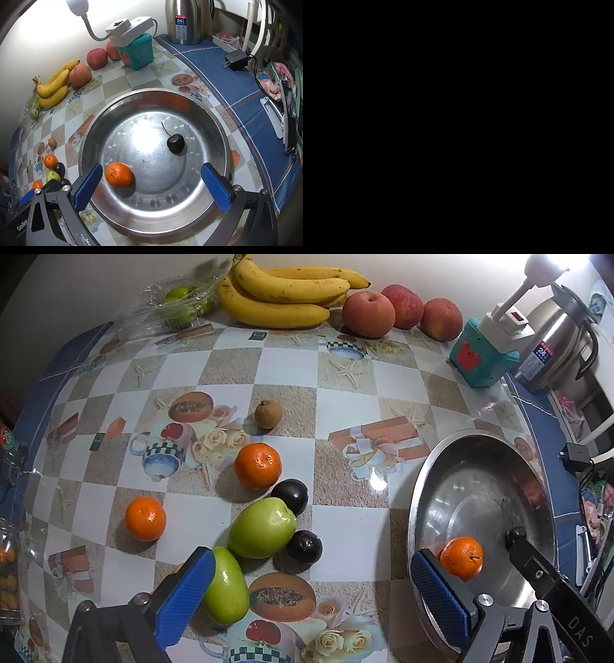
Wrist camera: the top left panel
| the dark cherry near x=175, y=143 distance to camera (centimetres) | 17 |
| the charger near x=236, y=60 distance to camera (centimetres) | 20 |
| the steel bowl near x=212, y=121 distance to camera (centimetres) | 16 |
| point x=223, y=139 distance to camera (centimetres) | 14 |
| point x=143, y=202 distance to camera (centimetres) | 15 |
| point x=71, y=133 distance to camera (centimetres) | 23 |
